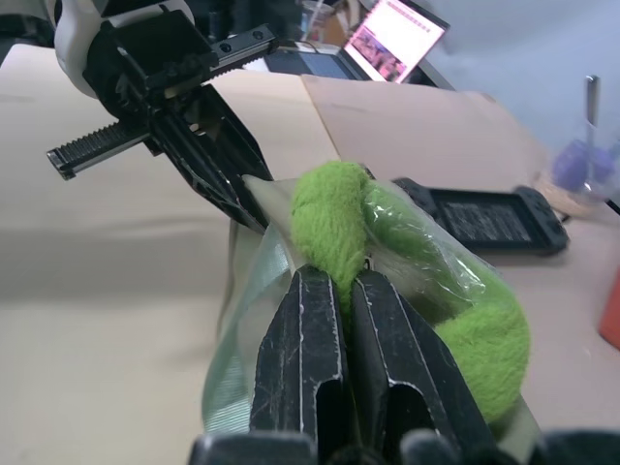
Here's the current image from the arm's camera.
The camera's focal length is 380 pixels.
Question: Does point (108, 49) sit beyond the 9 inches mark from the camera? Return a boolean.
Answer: false

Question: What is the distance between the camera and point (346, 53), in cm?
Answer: 114.5 centimeters

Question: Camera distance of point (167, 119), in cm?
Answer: 18.6 centimeters

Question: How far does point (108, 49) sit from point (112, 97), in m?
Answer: 0.022 meters

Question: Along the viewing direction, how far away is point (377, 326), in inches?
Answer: 2.6 inches

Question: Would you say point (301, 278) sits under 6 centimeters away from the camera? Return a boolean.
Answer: false

